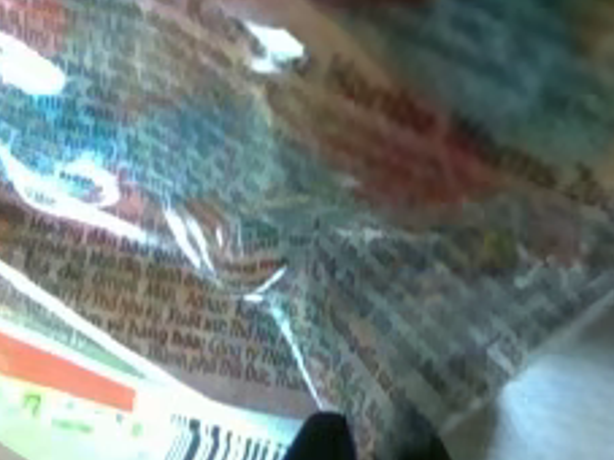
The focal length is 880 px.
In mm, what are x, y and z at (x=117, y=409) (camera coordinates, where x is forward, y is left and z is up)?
(126, 26, -25)

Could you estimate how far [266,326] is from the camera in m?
0.112

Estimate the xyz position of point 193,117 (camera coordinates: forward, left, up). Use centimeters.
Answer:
(10.6, 1.3, 1.4)

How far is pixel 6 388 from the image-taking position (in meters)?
0.133

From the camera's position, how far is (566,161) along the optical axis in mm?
98

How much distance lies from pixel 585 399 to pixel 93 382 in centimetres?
6.6

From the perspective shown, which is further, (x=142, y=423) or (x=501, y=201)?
(x=142, y=423)

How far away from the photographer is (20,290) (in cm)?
12.1

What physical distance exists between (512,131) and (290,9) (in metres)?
0.029

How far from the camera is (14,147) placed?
0.113 metres

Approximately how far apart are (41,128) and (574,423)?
77mm

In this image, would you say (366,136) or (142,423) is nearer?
(366,136)

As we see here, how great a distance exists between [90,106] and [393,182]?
1.52 inches

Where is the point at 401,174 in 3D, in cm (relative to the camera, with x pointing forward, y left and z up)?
(10.2, -1.1, 0.7)

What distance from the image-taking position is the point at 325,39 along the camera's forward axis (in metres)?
0.098

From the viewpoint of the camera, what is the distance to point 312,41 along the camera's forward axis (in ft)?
0.324

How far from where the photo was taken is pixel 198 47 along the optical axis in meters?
0.103

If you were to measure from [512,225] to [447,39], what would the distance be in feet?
0.076

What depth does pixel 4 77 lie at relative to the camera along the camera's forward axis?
0.363ft

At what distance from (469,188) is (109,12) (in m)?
0.047
